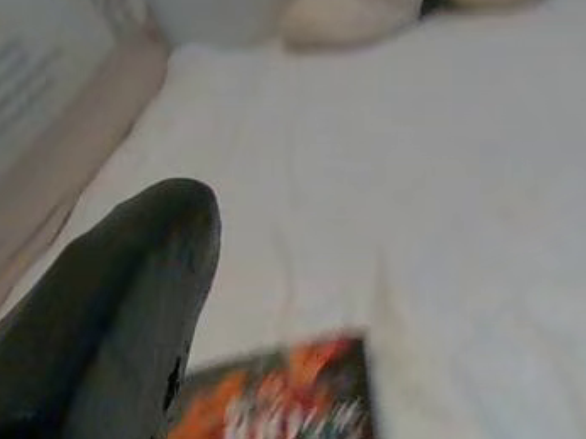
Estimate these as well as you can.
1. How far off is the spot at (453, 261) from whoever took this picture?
52 centimeters
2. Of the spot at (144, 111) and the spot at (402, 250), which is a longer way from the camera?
The spot at (144, 111)
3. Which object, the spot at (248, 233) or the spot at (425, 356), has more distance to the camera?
The spot at (248, 233)
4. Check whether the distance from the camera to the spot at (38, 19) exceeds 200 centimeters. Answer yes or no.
No
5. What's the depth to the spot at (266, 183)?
72 centimeters
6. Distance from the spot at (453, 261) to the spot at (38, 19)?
66 centimeters
